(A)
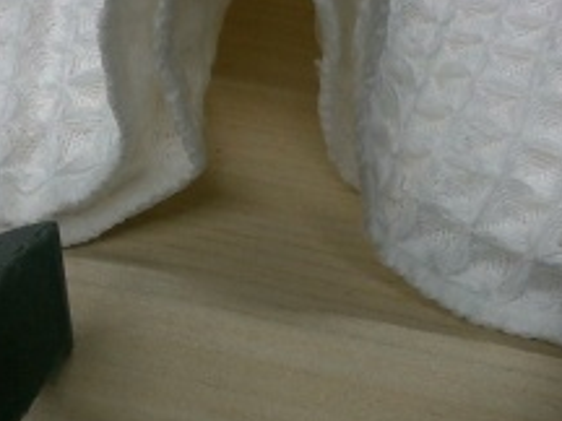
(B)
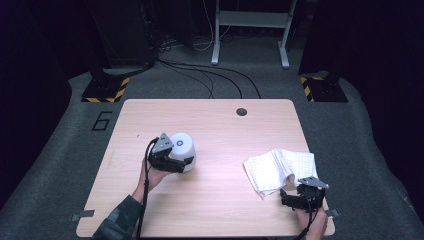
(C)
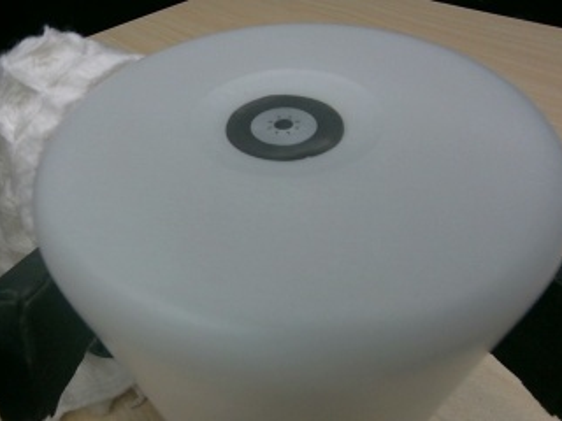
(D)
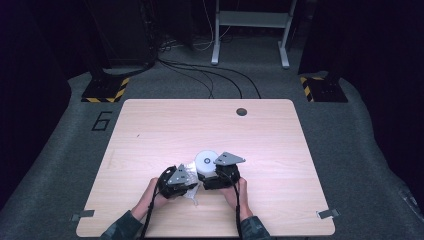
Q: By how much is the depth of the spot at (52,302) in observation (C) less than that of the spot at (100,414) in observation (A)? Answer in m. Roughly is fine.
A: 0.03 m.
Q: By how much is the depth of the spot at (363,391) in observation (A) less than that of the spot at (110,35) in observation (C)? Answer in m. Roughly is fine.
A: 0.30 m.
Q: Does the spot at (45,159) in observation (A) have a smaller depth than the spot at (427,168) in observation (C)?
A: No.
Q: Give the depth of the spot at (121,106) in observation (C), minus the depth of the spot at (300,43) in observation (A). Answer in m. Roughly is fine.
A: -0.07 m.
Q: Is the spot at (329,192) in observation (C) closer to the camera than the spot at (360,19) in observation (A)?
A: Yes.
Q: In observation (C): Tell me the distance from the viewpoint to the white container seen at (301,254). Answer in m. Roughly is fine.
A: Around 0.04 m.
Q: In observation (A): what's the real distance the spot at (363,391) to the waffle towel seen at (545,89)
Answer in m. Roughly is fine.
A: Around 0.07 m.
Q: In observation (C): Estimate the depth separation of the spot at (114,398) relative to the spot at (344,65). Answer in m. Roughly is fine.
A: Around 0.08 m.
